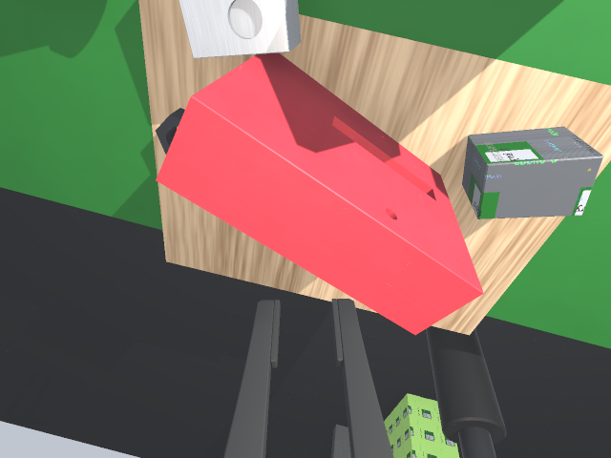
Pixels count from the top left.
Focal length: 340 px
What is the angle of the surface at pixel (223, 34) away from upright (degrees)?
around 90 degrees

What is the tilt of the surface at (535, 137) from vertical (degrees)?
around 0 degrees

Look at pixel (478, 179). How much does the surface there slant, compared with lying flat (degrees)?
around 90 degrees

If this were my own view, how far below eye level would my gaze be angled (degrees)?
around 53 degrees

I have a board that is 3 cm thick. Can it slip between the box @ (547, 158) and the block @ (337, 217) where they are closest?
no

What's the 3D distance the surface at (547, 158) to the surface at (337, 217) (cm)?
around 16 cm

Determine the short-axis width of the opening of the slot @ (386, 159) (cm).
around 2 cm

